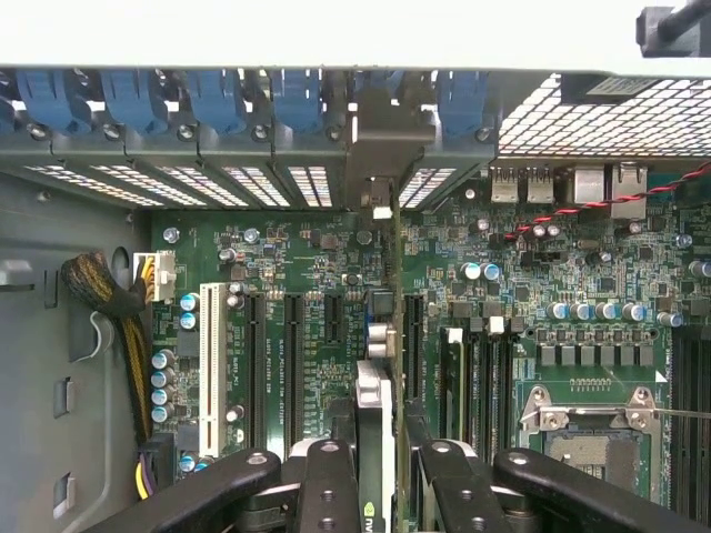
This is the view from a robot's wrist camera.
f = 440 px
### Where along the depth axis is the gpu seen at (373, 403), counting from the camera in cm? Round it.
14

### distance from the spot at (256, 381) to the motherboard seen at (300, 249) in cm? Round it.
7

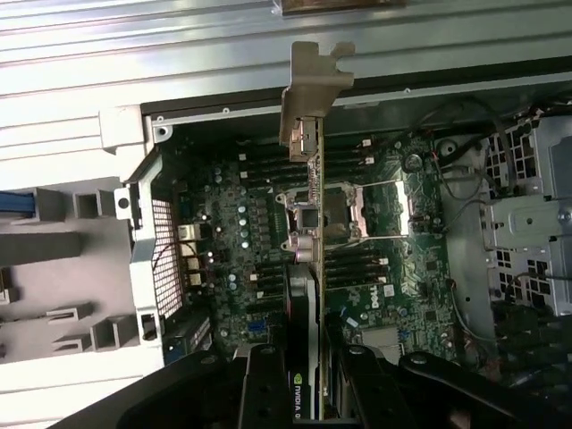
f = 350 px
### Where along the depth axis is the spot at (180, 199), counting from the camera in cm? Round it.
40

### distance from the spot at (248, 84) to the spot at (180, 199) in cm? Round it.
17

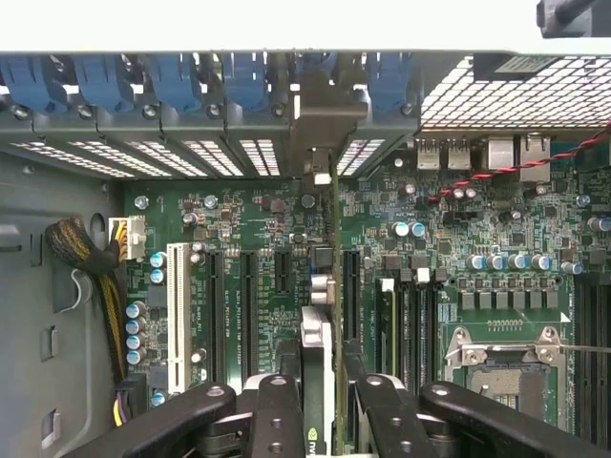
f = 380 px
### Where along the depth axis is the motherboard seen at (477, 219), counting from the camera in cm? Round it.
23

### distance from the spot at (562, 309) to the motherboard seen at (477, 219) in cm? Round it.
8

